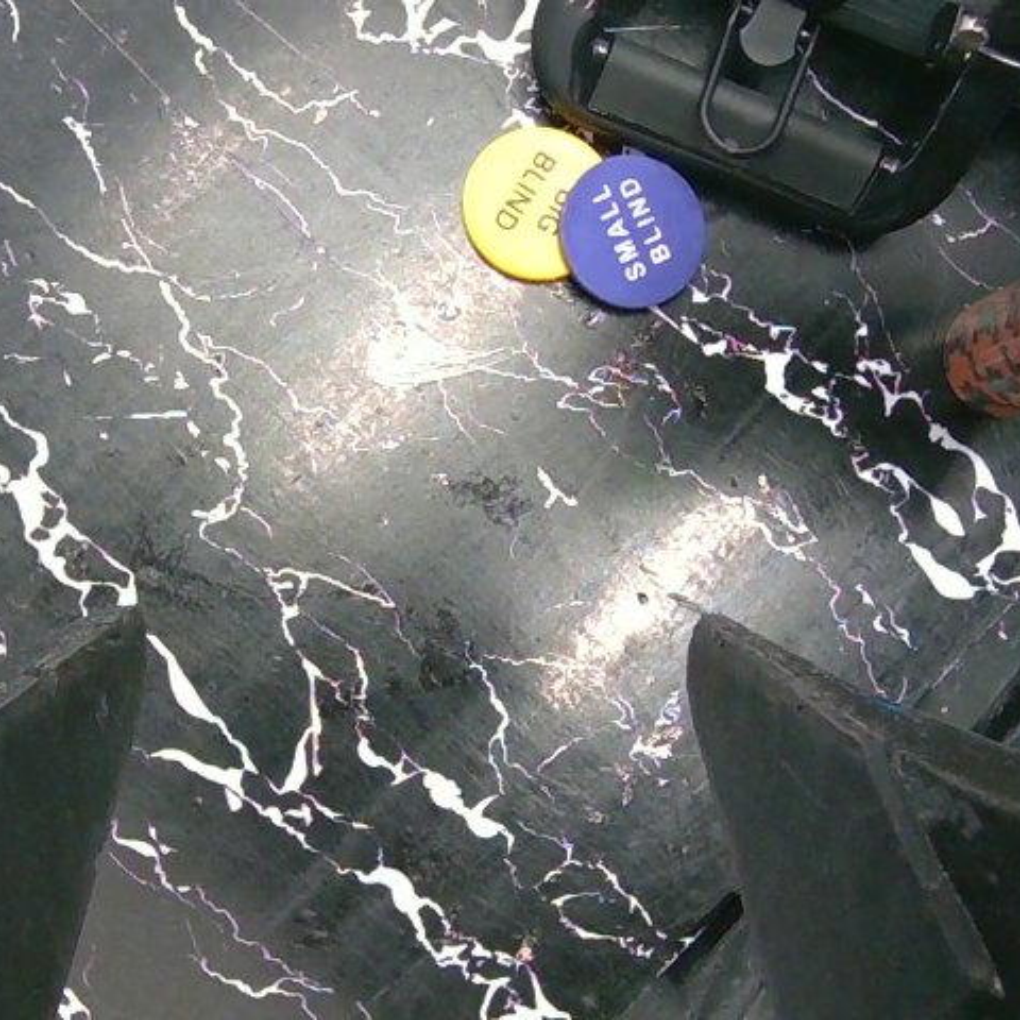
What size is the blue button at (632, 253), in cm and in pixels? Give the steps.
Actual size ≈ 4.8 cm
Endpoints: (632, 156), (632, 309)
Size in the image = 309 - 156 = 153 px
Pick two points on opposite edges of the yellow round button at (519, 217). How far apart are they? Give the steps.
Actual size ≈ 4.7 cm
Endpoints: (505, 270), (544, 129)
Size in the image = √((544 - 505)² + (270 - 129)²) = 146 px
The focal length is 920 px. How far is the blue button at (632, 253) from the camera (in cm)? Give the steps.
Distance = focal length × actual size / size in the image = 920 × 4.8 / 153 = 28.9 cm
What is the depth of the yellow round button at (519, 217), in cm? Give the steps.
Distance = focal length × actual size / size in the image = 920 × 4.7 / 146 = 29.6 cm
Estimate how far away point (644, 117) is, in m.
0.278
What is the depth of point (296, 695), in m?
0.290
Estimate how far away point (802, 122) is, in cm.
27.4
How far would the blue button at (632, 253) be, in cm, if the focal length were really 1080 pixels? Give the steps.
Distance = focal length × actual size / size in the image = 1080 × 4.8 / 153 = 33.9 cm
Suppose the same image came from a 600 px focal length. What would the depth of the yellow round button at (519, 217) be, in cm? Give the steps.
Distance = focal length × actual size / size in the image = 600 × 4.7 / 146 = 19.3 cm
